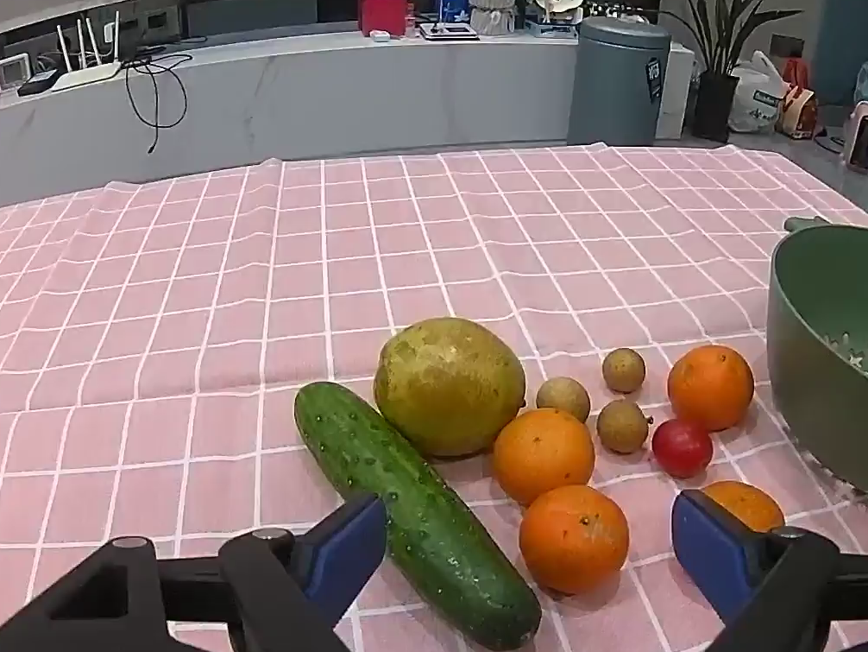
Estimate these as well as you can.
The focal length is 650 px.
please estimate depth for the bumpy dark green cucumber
23.2 cm
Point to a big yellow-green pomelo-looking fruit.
450,386
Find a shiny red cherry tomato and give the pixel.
682,447
